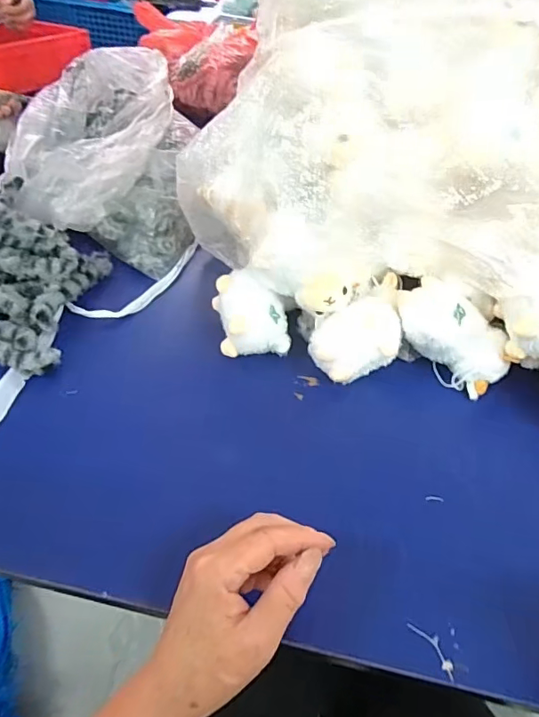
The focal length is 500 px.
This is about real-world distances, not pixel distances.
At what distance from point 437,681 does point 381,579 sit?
0.07 m

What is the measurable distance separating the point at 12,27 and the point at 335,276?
1132 mm

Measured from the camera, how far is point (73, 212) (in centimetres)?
51.1

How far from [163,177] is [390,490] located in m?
0.42

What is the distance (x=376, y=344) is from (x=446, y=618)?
21.7cm

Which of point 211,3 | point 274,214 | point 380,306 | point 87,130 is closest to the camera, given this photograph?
point 274,214

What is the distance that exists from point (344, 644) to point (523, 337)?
0.27 meters

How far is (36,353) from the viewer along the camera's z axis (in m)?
0.46

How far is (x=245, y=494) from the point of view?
423 millimetres

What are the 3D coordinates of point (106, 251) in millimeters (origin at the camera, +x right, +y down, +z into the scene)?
(-180, -119, 556)

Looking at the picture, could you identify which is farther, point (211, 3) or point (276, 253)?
point (211, 3)

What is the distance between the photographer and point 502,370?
451mm

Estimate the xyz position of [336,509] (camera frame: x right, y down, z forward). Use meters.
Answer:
(0.054, 0.120, 0.405)

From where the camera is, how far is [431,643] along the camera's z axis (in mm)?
335

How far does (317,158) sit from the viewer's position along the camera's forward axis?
16.40 inches

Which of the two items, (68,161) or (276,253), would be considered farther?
(68,161)

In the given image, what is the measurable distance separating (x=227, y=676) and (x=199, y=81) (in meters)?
0.81

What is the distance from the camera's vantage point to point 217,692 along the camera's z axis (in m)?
0.27

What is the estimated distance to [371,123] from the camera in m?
0.40

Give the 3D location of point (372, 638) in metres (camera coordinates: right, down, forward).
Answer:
(0.069, 0.185, 0.341)

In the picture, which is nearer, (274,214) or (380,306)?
(274,214)

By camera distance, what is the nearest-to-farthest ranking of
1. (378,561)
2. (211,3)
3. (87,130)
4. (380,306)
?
(378,561)
(380,306)
(87,130)
(211,3)

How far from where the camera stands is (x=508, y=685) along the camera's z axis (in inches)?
12.78
